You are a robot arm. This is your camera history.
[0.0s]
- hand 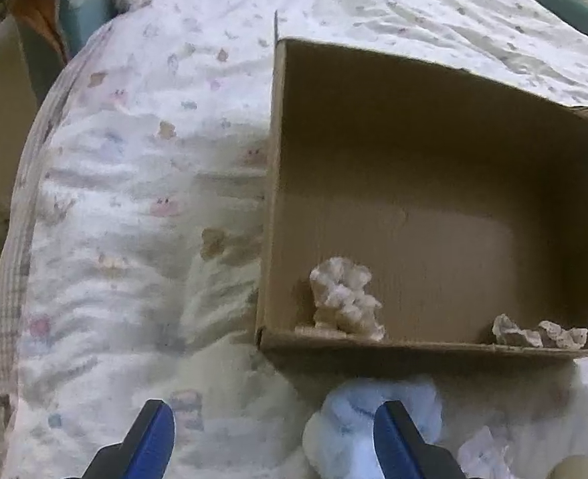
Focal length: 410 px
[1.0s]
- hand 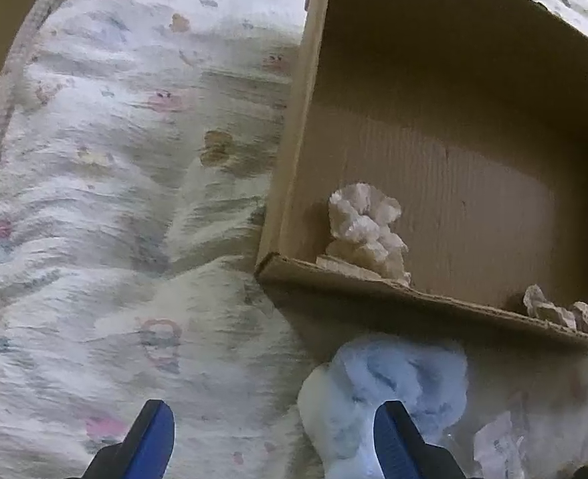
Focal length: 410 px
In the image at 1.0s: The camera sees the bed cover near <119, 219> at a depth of 22.5 centimeters.
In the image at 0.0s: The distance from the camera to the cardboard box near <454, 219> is 32.9 centimeters.
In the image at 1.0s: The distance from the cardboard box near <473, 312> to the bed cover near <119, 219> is 19.2 centimeters.
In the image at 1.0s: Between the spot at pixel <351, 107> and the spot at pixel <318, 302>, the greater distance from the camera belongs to the spot at pixel <351, 107>.
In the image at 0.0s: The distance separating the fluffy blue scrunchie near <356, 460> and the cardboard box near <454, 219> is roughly 22.1 centimeters.
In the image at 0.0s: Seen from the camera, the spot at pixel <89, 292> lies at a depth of 26.8 centimeters.
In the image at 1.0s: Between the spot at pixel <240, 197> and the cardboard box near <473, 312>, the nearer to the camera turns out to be the cardboard box near <473, 312>.
